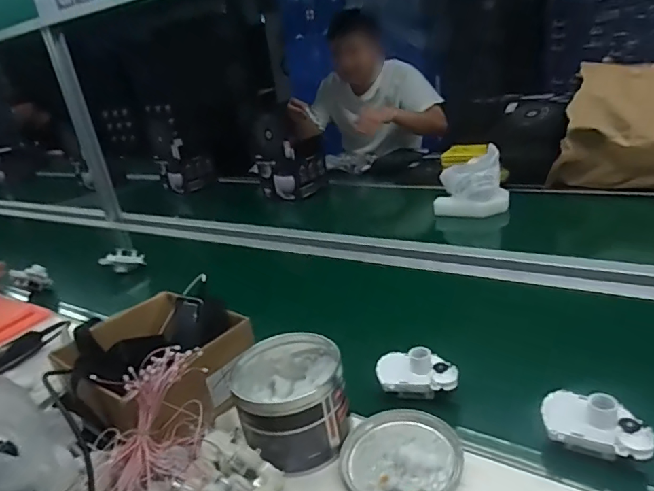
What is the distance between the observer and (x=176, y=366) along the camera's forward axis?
53.8 cm

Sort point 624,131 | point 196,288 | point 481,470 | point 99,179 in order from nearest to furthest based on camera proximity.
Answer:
point 481,470
point 196,288
point 624,131
point 99,179

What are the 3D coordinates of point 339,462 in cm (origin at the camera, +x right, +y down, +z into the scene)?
(1.4, 24.0, 53.2)

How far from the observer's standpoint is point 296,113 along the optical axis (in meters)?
1.65

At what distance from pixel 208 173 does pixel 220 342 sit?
1.45 metres

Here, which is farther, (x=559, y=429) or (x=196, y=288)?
(x=196, y=288)

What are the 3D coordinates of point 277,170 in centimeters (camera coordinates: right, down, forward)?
(-16.1, -24.5, 157.3)

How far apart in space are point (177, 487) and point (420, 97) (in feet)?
5.19

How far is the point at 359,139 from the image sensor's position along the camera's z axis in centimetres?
204.0

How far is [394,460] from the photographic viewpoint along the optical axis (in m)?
0.52

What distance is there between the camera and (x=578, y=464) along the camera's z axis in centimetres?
51.8

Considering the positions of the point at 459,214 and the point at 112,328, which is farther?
the point at 459,214

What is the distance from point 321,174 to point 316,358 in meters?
1.03

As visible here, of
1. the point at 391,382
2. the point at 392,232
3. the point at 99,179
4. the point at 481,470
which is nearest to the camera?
the point at 481,470

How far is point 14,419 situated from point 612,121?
47.91 inches

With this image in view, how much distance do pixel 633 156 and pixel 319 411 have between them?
3.222ft

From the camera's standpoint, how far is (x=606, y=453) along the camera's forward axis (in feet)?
1.57

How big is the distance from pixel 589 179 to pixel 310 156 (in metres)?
0.79

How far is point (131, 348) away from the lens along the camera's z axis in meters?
0.65

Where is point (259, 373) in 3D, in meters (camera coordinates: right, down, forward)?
(-0.085, 0.161, 0.609)

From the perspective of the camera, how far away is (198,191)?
6.311 ft

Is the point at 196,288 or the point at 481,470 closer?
the point at 481,470

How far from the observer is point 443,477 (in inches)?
19.65
